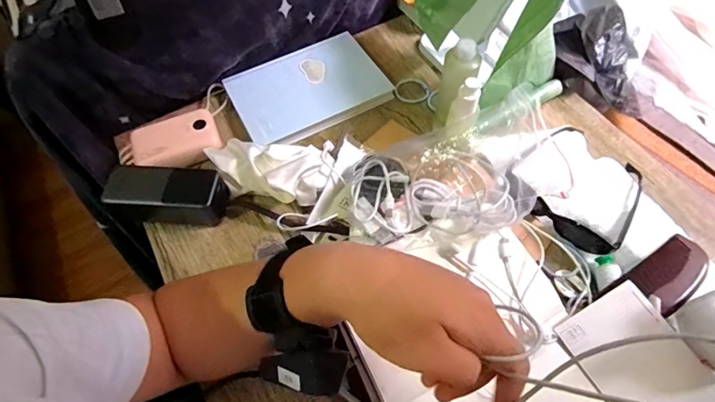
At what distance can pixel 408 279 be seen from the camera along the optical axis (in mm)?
256

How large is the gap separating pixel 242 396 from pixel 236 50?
0.45 metres

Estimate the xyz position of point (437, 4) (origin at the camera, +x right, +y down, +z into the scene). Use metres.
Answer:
(0.104, -0.254, 0.534)

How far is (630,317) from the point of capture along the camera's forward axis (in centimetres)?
40.2

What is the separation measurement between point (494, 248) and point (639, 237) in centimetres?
16.2

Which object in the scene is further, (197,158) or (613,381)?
(197,158)

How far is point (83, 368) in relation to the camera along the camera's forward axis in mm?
276

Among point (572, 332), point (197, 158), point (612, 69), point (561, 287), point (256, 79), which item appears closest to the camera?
point (572, 332)

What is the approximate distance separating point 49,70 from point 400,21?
49.4cm

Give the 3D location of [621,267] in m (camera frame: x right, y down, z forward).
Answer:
(0.279, 0.071, 0.438)

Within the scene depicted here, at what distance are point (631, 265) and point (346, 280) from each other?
341 millimetres

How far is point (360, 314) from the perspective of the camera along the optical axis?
0.26 metres

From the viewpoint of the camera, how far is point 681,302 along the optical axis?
41.7cm

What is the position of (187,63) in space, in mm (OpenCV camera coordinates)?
(-232, -187, 565)

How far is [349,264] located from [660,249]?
36.9cm

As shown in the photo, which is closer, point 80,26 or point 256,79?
point 80,26

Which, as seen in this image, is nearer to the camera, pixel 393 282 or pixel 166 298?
pixel 393 282

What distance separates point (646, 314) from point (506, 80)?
297 millimetres

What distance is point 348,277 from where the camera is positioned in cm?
27.2

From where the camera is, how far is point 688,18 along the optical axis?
823 mm

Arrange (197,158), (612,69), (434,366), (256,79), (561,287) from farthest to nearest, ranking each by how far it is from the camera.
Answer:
(612,69)
(256,79)
(197,158)
(561,287)
(434,366)

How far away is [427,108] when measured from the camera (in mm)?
590

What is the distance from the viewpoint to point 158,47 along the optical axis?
20.94 inches
